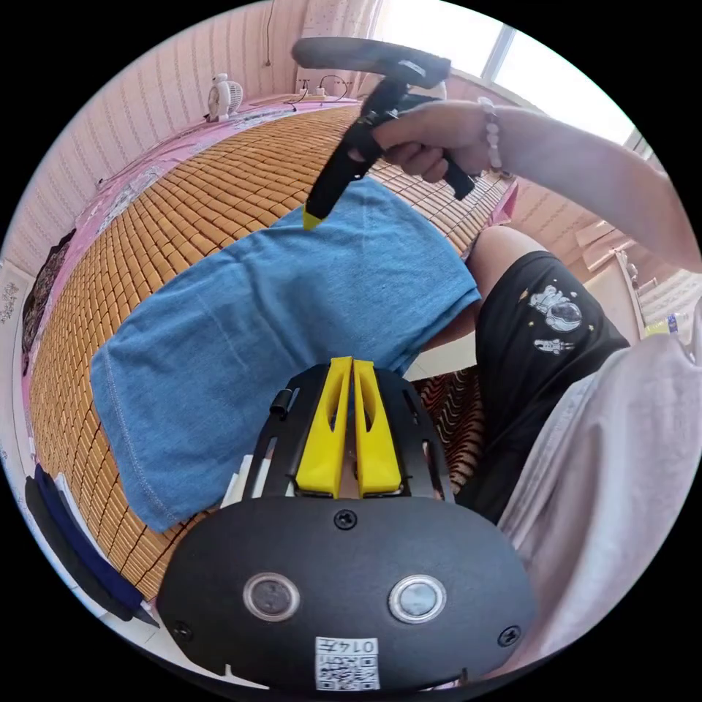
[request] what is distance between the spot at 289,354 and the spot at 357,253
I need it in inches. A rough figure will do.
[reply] 6 inches or so.
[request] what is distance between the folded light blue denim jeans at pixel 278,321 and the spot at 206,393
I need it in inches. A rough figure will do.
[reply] 4 inches or so.
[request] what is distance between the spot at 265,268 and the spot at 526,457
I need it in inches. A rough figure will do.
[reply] 12 inches or so.
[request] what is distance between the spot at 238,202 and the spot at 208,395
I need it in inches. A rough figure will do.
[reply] 13 inches or so.
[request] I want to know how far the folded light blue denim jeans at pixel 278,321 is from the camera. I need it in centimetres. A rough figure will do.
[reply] I'd say 20 centimetres.
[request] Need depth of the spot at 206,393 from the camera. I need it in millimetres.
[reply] Maybe 166 millimetres.
